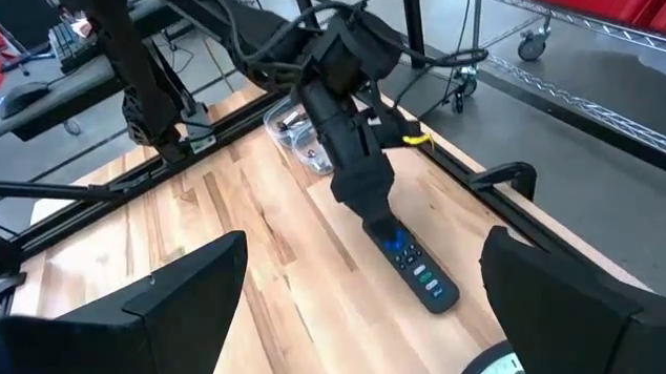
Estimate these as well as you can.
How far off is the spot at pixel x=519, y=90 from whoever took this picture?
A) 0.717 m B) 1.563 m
B
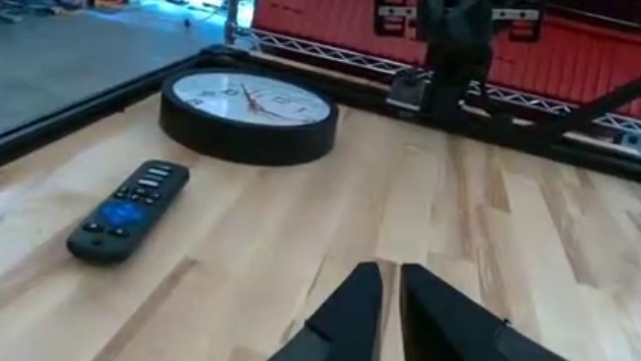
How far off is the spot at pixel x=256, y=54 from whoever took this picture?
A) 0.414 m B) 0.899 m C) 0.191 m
B
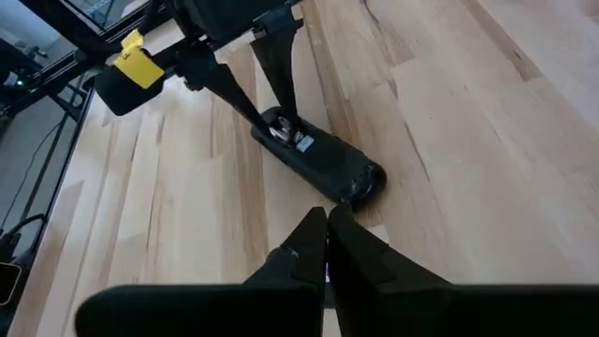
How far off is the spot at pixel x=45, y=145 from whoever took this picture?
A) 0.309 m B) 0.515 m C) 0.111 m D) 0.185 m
B
